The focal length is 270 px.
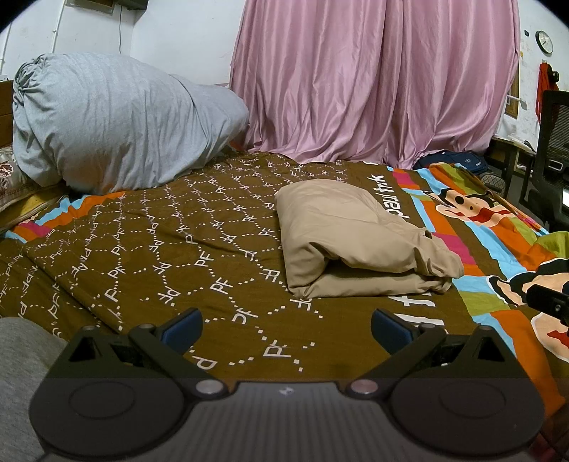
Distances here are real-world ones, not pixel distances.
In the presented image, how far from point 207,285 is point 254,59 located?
1359 mm

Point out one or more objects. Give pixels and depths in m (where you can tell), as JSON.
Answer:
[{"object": "beige garment", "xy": [359, 238], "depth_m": 0.322}, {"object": "brown patterned bedspread", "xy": [160, 256], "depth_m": 0.387}, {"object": "grey cloth", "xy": [21, 373]}]

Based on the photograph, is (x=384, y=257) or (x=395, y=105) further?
(x=395, y=105)

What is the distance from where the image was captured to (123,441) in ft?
0.112

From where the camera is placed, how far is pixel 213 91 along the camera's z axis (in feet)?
3.243

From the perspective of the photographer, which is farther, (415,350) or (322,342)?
(322,342)

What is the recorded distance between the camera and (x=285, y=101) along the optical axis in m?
1.217

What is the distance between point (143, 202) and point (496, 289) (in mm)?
809

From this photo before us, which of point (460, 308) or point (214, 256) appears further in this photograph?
point (214, 256)

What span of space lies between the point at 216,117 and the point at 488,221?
3.332 feet

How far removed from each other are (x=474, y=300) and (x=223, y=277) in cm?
38.0

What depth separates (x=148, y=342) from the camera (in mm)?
79

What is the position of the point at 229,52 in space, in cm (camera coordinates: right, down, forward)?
(-33.7, -114.5, 121.6)

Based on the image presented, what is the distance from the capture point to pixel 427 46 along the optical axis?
1008 mm

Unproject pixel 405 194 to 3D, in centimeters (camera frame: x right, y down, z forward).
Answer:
(40.2, -17.6, 81.8)

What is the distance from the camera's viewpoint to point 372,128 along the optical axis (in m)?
1.284

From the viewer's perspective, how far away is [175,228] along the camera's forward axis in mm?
482

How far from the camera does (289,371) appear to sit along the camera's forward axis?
0.207m
